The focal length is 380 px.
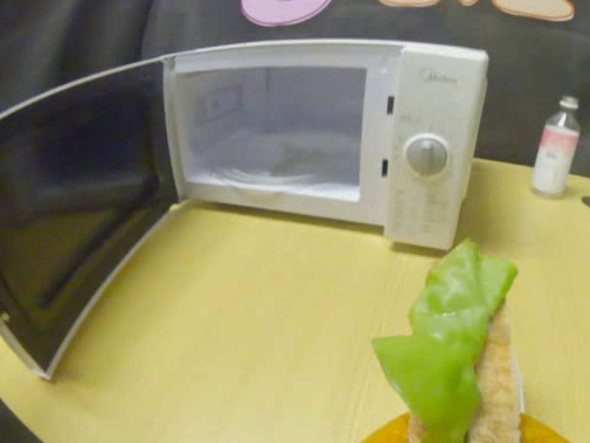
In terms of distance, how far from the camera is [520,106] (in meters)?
0.565

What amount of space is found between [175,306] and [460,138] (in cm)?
33.8

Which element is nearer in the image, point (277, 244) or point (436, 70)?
point (436, 70)

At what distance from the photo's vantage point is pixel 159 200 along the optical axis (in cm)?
49.6

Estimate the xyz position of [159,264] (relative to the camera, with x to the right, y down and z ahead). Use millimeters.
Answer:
(-172, 51, 434)

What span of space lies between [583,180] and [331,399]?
65.5 centimetres

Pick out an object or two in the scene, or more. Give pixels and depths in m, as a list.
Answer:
- bottle [556, 149]: 0.458 m
- sandwich [462, 381]: 0.092 m
- microwave oven [321, 139]: 0.513 m

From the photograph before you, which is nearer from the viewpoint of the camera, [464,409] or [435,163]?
[464,409]

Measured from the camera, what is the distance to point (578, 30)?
0.431 metres

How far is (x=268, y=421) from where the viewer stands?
0.240 metres

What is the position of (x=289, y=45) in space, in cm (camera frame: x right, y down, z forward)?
(-2.7, -20.9, 36.2)

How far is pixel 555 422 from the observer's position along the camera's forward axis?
0.183 m

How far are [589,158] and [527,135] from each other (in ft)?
0.457

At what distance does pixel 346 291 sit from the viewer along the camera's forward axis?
1.181ft

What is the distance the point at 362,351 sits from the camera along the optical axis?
0.289 m

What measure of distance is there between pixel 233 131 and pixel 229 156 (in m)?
0.040

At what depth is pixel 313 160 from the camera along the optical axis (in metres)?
0.534

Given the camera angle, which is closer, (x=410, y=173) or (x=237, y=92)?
(x=410, y=173)
